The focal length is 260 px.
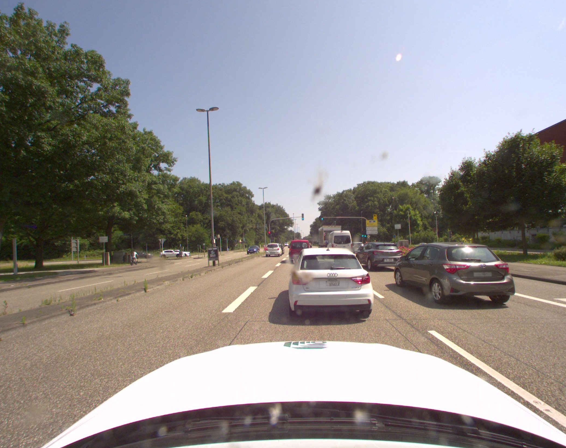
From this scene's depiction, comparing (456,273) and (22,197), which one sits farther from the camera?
(22,197)

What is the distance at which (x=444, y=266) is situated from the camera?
595 cm

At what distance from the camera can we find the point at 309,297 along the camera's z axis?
189 inches

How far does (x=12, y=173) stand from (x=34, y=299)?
1143 cm

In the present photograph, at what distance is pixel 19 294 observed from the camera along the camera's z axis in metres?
11.7

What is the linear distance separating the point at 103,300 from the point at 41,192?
1466 cm

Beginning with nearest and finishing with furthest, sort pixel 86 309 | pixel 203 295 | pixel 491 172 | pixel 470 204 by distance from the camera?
1. pixel 86 309
2. pixel 203 295
3. pixel 491 172
4. pixel 470 204

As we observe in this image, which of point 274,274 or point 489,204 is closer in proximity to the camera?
point 274,274

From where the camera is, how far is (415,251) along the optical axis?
7.88 metres

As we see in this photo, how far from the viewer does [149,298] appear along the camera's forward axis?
771cm

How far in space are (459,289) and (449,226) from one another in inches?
869

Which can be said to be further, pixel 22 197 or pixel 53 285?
pixel 22 197

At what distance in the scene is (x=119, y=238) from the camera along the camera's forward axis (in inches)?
3082

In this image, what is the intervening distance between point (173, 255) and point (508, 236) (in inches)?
2126

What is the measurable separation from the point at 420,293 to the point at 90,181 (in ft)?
87.1

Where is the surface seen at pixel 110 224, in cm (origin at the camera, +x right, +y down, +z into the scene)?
(-2256, 14, 3668)

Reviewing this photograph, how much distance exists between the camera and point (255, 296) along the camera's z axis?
752 cm

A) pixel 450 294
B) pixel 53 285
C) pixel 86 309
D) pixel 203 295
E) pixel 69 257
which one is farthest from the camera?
pixel 69 257

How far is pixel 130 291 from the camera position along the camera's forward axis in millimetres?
8250

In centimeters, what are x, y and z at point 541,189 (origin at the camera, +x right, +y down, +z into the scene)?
(1561, -205, 1491)

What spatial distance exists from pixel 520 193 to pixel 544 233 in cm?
1068

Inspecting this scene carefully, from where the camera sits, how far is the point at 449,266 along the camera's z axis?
5.87 metres

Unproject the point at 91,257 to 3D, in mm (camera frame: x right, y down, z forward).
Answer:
(-47689, 8618, 69541)
